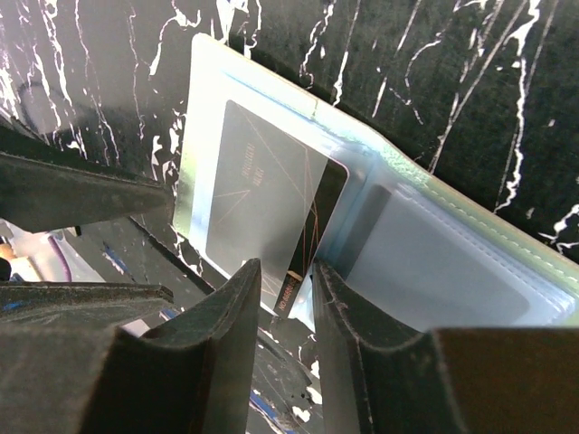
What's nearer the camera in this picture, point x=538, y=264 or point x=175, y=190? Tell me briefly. The nearer one is point x=538, y=264.
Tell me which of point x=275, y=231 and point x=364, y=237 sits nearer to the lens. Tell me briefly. point x=364, y=237
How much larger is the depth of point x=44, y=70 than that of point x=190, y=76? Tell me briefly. Roughly 9.9 cm farther from the camera.
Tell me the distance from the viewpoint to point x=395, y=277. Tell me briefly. The camera is 12.5 cm from point x=395, y=277.
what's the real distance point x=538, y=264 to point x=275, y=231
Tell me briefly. Somewhere around 9.1 cm.
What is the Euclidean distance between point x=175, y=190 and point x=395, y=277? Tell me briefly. Looks like 13.6 cm.
